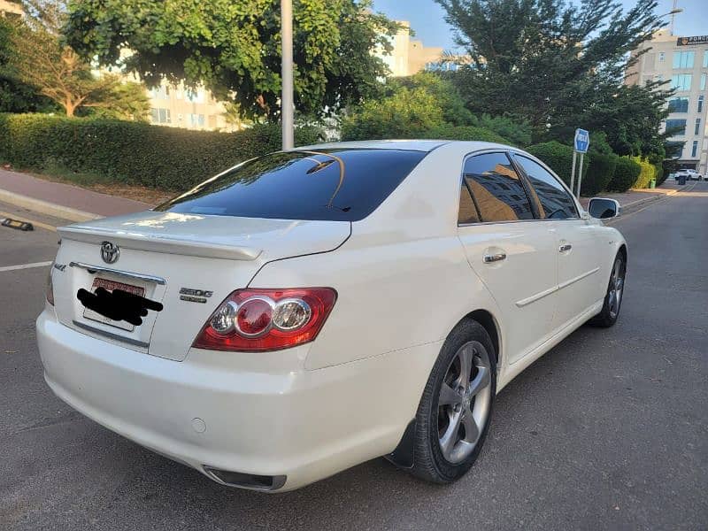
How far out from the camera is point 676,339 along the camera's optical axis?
15.8 feet

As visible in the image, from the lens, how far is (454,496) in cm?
248

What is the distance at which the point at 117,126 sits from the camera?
50.9ft

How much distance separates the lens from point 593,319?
5047 mm

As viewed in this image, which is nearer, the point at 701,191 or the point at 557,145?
the point at 557,145

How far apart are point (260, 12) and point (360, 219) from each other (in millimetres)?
10951

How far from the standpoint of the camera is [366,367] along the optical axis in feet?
6.68

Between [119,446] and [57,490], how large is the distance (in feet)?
1.32

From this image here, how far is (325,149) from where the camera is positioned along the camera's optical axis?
11.0 ft

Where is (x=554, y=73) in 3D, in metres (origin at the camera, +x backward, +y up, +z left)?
(-26.00, 8.90, -9.27)

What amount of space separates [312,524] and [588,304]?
9.57ft

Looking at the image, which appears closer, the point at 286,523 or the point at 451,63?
the point at 286,523

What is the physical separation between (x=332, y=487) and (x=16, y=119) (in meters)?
19.7

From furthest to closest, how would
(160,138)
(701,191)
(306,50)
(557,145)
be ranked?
(701,191), (557,145), (160,138), (306,50)

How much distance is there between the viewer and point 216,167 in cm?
1380

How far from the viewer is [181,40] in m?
12.0

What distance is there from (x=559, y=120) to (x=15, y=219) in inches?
964

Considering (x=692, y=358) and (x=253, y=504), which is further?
(x=692, y=358)

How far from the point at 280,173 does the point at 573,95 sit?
26.9 metres

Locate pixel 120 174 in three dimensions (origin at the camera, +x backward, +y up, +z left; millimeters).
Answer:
(-15477, 2498, 6422)

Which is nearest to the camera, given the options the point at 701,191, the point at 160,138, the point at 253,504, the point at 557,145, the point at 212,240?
the point at 212,240

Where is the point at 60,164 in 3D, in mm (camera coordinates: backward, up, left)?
(-16609, 2995, 8670)

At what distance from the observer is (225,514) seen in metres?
2.34
